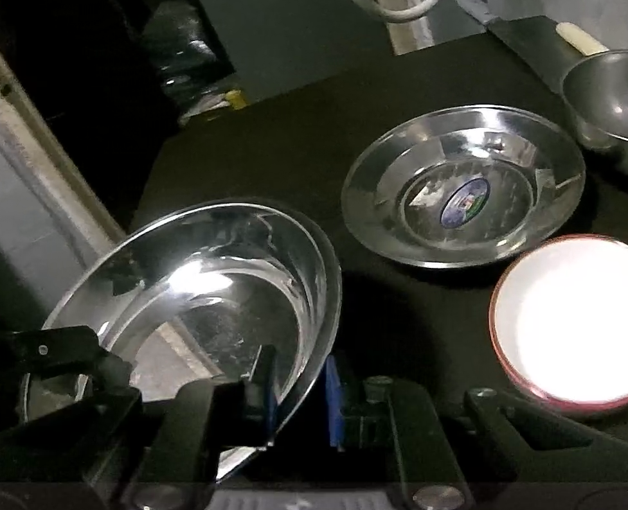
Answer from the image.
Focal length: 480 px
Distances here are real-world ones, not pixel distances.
From pixel (553, 150) to pixel (434, 24) it is 0.516 m.
From pixel (176, 474) to pixel (285, 270) it is 0.161 m.
From pixel (594, 277) to pixel (90, 442) it is 0.205 m.
Pixel (90, 442) appears at a camera distance of 0.068 m.
The camera is separated from pixel (176, 474) by 0.062 m.
